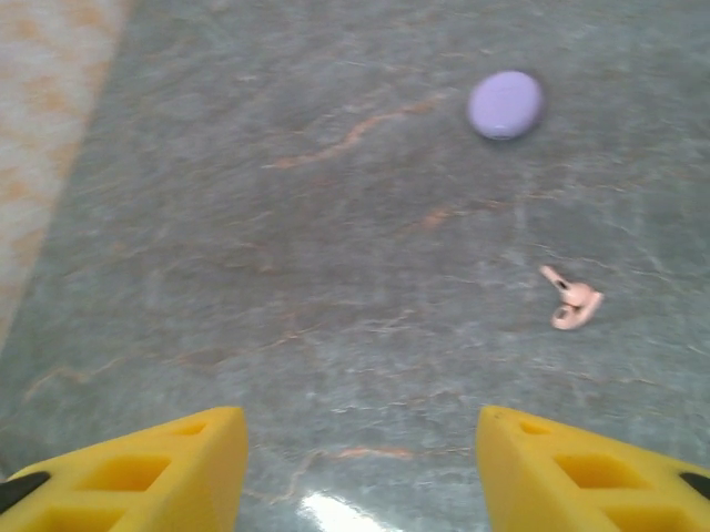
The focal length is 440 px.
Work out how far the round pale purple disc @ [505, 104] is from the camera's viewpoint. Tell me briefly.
Maybe 11.8 inches.

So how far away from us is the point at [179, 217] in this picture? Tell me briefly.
18.2 inches, roughly.

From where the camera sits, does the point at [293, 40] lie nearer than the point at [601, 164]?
No.

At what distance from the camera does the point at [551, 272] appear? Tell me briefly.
Looks like 10.7 inches.

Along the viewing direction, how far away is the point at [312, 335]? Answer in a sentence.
That's 13.8 inches.

